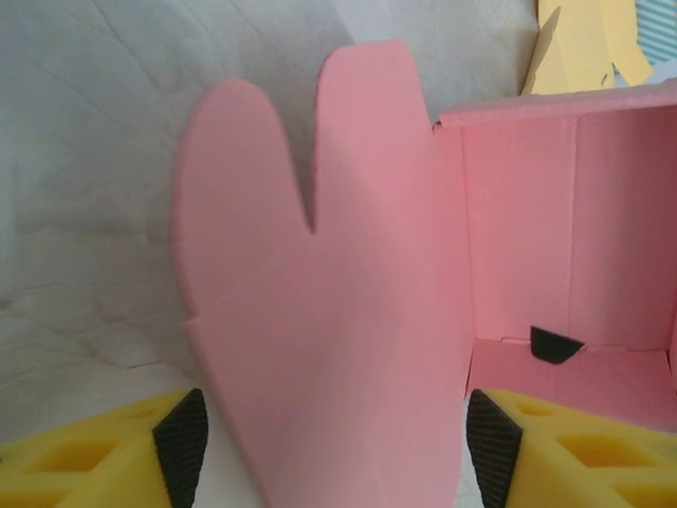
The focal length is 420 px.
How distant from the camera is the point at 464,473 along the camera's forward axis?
25.2cm

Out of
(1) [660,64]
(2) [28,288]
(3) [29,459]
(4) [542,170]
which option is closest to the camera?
(3) [29,459]

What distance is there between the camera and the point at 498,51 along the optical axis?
29.1 cm

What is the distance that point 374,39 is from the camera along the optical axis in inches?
7.40

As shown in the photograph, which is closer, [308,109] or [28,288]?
[28,288]

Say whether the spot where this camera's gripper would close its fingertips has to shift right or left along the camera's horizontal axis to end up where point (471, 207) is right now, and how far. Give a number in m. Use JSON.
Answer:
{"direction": "right", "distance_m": 0.075}

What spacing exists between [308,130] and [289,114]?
0.033 feet

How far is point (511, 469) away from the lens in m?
0.07

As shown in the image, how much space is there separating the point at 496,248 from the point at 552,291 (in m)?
0.04

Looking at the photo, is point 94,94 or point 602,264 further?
point 602,264

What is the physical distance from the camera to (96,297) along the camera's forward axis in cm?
10.4

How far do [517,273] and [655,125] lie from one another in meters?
0.09

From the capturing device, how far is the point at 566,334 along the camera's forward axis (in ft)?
0.78

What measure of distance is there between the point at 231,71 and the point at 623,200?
0.19 meters

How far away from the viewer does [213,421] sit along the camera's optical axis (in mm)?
127

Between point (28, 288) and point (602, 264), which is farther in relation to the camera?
point (602, 264)

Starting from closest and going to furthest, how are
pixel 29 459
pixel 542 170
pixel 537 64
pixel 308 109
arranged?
pixel 29 459
pixel 308 109
pixel 542 170
pixel 537 64

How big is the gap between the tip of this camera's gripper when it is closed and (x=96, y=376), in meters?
0.06

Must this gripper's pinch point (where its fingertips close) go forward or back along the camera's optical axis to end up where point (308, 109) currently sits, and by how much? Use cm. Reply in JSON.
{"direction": "forward", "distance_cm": 6.5}

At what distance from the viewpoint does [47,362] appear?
0.314 ft

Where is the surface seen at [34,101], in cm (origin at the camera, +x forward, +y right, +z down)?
(9.4, -6.8, -3.5)

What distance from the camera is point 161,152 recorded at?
0.381 ft

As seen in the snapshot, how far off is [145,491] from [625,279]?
0.783 feet

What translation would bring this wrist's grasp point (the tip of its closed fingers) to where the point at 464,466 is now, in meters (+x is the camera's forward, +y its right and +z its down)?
(0.159, 0.080, 0.094)

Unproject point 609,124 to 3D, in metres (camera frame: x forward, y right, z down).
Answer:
(0.190, 0.128, -0.060)

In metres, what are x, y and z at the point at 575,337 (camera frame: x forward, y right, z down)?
(0.238, 0.140, 0.047)

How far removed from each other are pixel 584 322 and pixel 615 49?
41.1 cm
